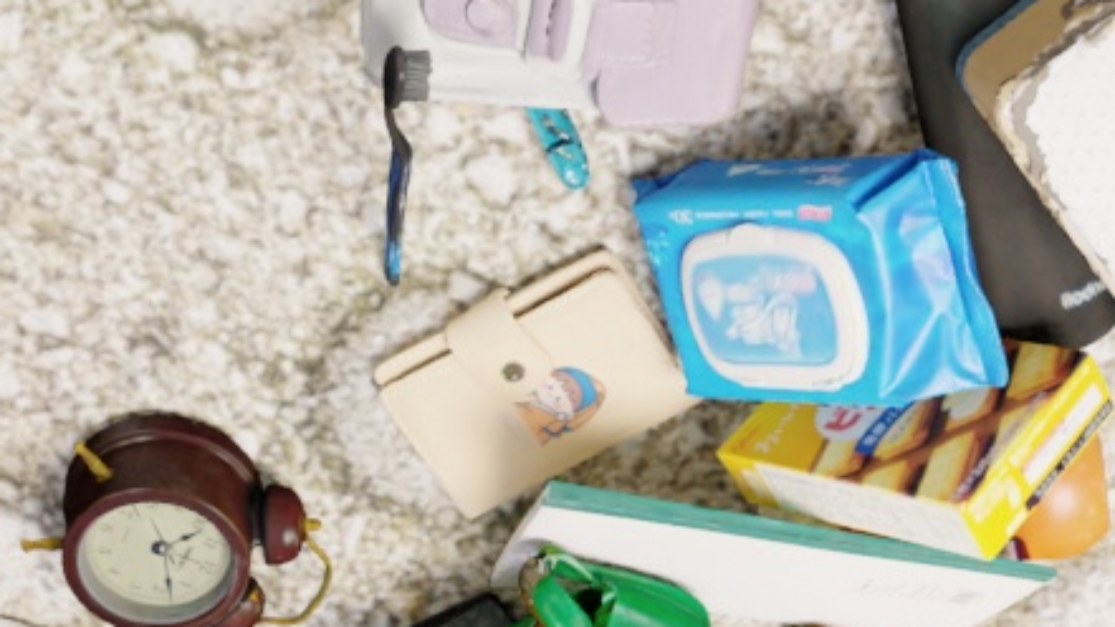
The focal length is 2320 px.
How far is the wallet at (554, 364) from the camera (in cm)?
95.7
